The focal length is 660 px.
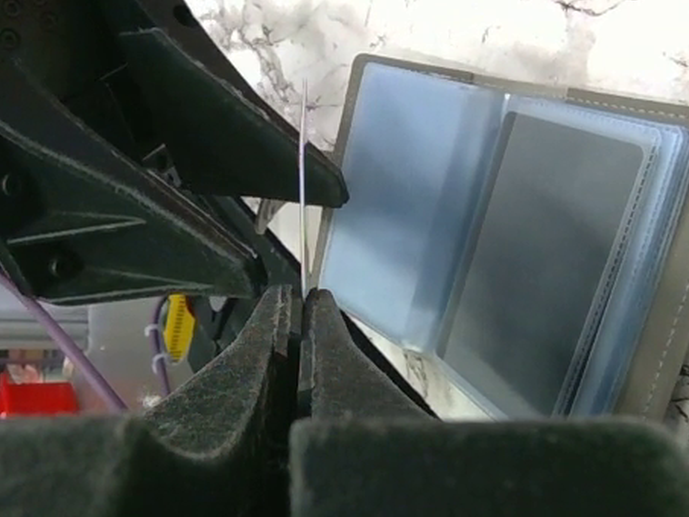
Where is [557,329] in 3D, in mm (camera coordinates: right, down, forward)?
(59, 19, 186)

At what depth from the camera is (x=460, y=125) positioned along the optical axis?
22.0cm

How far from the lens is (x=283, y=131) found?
0.672 ft

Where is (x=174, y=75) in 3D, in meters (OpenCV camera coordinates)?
(-0.055, -0.059, 0.209)

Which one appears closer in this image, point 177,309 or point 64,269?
point 64,269

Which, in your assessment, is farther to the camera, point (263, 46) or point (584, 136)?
point (263, 46)

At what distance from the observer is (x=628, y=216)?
0.556 ft

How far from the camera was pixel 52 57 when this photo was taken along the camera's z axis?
0.641 ft

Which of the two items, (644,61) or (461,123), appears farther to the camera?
(461,123)

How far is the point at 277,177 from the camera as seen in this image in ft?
0.699

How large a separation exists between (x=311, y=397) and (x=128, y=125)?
164 millimetres

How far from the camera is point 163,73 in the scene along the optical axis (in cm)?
21.0

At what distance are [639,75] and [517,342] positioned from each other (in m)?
0.083

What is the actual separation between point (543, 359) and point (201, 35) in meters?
0.147

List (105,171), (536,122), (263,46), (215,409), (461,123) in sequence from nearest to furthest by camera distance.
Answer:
(215,409)
(105,171)
(536,122)
(461,123)
(263,46)

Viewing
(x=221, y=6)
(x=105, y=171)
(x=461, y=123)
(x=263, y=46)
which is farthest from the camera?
(x=221, y=6)

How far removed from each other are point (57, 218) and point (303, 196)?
0.074 m

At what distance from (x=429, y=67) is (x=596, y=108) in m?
0.082

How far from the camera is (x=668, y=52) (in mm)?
174

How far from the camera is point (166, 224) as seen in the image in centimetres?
17.3

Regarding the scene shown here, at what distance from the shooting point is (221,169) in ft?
0.733

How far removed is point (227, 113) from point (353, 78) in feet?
0.237

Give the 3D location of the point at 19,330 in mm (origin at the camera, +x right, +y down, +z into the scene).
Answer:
(-343, 76, 689)
